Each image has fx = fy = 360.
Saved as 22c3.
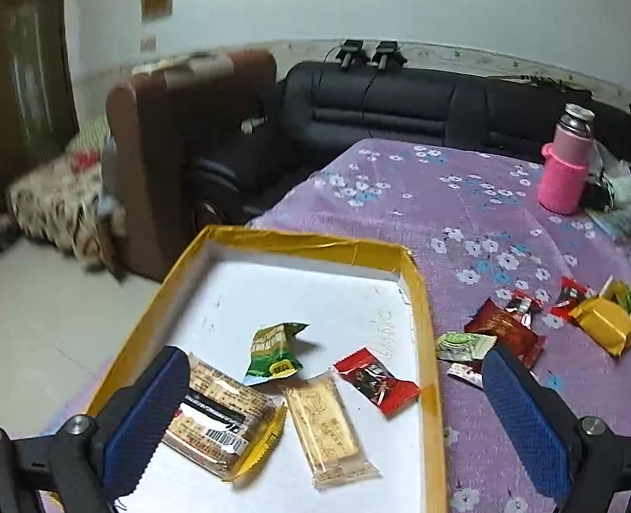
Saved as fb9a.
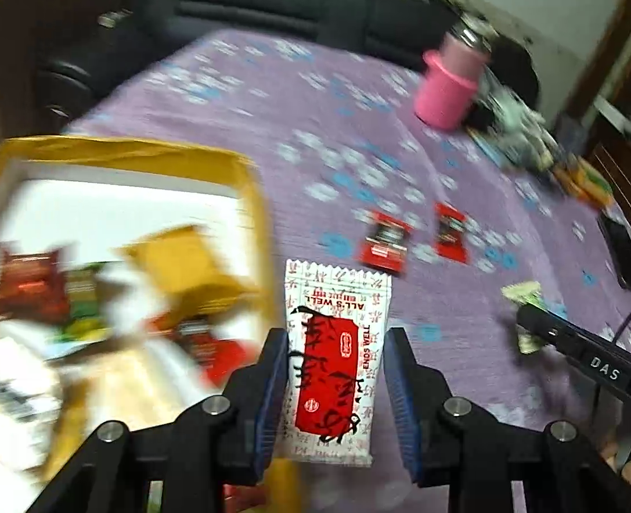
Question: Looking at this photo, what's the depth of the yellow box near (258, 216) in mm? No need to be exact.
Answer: 242

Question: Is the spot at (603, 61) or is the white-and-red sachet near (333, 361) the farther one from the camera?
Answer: spot at (603, 61)

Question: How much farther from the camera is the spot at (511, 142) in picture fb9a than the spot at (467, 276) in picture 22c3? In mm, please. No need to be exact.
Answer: 106

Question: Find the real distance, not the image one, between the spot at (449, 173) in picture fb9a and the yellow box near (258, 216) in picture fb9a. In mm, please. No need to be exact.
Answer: 283

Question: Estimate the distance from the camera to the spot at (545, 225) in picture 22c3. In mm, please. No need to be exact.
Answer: 471

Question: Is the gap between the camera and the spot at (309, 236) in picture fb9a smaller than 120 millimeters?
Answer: no

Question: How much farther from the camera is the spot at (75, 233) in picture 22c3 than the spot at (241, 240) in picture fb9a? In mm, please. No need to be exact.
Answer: 1217

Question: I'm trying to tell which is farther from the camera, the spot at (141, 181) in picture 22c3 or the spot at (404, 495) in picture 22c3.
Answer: spot at (141, 181) in picture 22c3

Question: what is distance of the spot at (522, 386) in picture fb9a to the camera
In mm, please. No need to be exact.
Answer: 245

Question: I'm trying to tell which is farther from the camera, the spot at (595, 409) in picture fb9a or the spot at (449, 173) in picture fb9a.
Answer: spot at (449, 173) in picture fb9a

